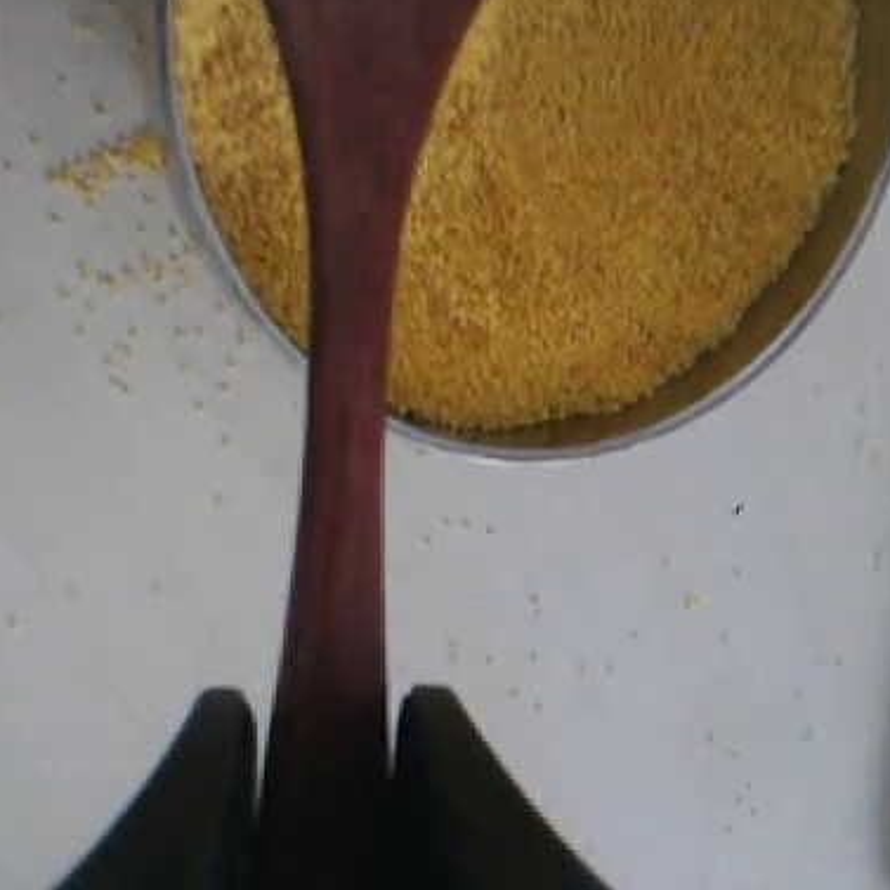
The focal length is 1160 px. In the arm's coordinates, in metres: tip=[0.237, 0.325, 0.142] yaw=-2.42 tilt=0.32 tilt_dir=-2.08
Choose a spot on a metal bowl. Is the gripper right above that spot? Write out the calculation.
Metal bowl: pixel (794, 289)
Going straight down, the gripper lands at: (117, 445)
Gap right in the picture ≈ 0.123 m
Gap up in the picture ≈ 0.040 m
Picture right, in the arm's axes = (cos(yaw), sin(yaw)) = (cos(-2.42), sin(-2.42)) = (-0.751, -0.661)
Picture up, in the arm's axes = (-sin(yaw), cos(yaw)) = (0.661, -0.751)
Move = gap right * picture right + gap up * picture up = 0.123 * (-0.751, -0.661) + 0.040 * (0.661, -0.751) = (-0.066, -0.111) m
Target = tip + move = (0.237, 0.325) + (-0.066, -0.111) = (0.171, 0.214) m
Length of the move = sqrt((-0.066)^2 + (-0.111)^2) = 0.129 m
Lined up (within 0.02 m)? 0.129 >= 0.02, so no
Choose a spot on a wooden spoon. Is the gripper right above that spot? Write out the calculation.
Wooden spoon: pixel (369, 20)
Going straight down, the gripper lands at: (117, 445)
Gap right in the picture ≈ 0.003 m
Gap up in the picture ≈ 0.073 m
Picture right, in the arm's axes = (cos(yaw), sin(yaw)) = (cos(-2.42), sin(-2.42)) = (-0.751, -0.661)
Picture up, in the arm's axes = (-sin(yaw), cos(yaw)) = (0.661, -0.751)
Move = gap right * picture right + gap up * picture up = 0.003 * (-0.751, -0.661) + 0.073 * (0.661, -0.751) = (0.046, -0.057) m
Target = tip + move = (0.237, 0.325) + (0.046, -0.057) = (0.283, 0.268) m
Length of the move = sqrt(0.046^2 + (-0.057)^2) = 0.073 m
Lined up (within 0.02 m)? 0.073 >= 0.02, so no
